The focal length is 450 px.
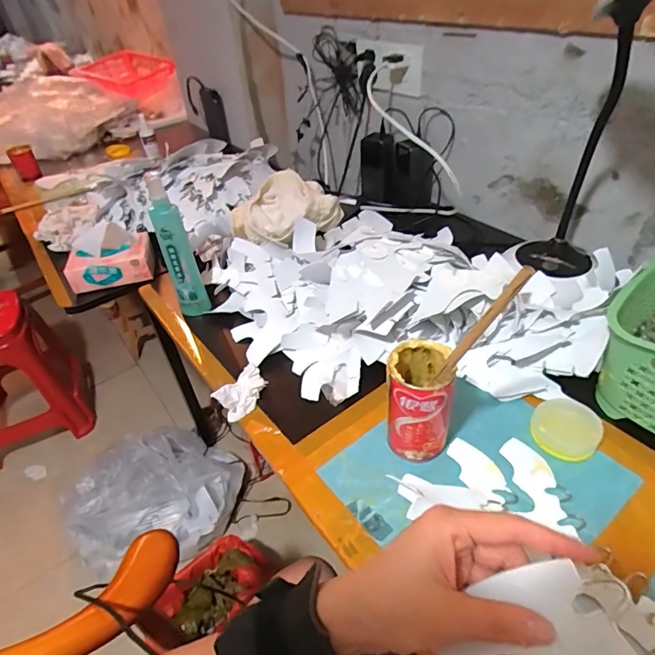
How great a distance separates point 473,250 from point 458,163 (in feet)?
0.59

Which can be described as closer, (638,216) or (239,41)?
(638,216)

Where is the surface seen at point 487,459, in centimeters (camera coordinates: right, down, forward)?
(16.9, 13.9, 47.5)

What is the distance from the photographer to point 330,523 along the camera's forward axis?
44.6 centimetres

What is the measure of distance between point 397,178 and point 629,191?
1.250ft

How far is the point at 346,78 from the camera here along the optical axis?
862mm

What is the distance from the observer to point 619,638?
222mm

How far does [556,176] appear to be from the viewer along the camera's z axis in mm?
685

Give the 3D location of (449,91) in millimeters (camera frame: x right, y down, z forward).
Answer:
(210, -407, 774)

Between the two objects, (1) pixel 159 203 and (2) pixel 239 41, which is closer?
(1) pixel 159 203

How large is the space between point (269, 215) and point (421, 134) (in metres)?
0.33

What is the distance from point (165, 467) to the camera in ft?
3.77

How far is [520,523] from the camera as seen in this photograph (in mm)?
258

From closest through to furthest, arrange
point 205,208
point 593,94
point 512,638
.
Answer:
point 512,638, point 593,94, point 205,208

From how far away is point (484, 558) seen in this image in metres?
0.27

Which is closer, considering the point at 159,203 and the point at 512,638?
the point at 512,638

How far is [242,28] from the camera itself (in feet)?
2.78

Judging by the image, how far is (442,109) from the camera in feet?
2.60

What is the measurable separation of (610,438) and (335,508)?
312mm

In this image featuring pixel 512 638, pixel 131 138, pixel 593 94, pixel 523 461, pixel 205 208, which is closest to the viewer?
pixel 512 638

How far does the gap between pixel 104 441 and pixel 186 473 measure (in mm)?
349

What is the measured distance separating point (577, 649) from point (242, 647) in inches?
7.43

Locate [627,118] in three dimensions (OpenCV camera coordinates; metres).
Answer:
(0.384, -0.267, 0.574)
